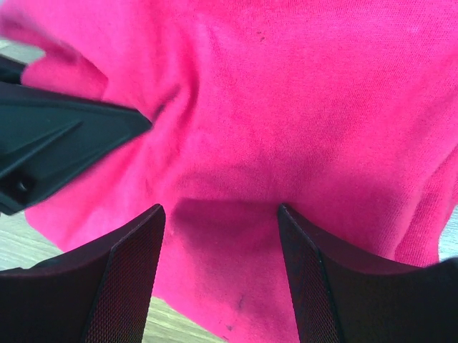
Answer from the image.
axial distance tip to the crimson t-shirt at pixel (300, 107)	2.1 centimetres
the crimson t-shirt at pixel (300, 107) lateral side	right
